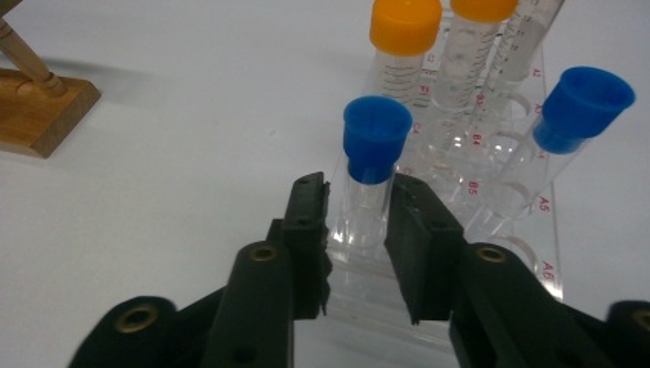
Prompt: In the real world, how wide is the blue cap near (x=377, y=118)? In inches, please. Number only.
Response: 0.5

Prompt: real length of the blue cap near (x=377, y=118)? In inches, please. Number only.
Response: 0.7

Prompt: Quick one: depth of the blue-capped tube near (x=592, y=95)? In inches, please. Number only.
Response: 3.2

